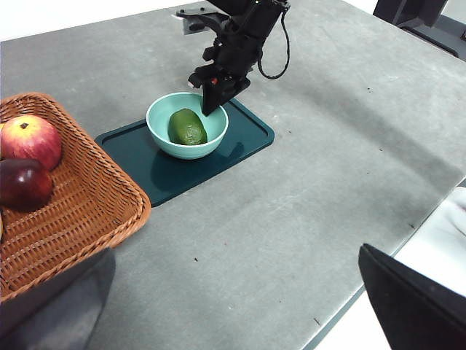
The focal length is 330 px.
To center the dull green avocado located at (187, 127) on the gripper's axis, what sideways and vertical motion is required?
Left 3.1 in, down 1.4 in

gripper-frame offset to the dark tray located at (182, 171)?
Left 3.4 in, down 4.0 in, forward 14.5 in

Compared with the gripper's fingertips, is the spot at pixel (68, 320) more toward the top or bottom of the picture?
Bottom

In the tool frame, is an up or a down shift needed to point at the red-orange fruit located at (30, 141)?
Down

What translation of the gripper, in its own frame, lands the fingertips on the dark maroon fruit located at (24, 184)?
Left 9.7 in, down 2.8 in, forward 9.8 in

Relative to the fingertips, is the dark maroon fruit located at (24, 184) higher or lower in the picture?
Higher

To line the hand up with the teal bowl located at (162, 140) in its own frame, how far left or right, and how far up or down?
Left 4.3 in, down 1.9 in

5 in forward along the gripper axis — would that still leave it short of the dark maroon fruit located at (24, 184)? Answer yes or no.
Yes

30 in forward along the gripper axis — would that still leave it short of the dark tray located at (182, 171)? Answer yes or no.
No

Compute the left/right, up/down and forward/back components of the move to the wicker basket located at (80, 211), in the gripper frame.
Left 8.0 in, down 4.8 in, forward 11.0 in

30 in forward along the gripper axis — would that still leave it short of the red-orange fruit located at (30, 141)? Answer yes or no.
No

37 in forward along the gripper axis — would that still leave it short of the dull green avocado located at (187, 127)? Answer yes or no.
No

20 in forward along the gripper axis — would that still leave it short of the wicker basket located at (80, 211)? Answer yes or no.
No

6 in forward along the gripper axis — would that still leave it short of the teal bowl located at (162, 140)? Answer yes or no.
Yes

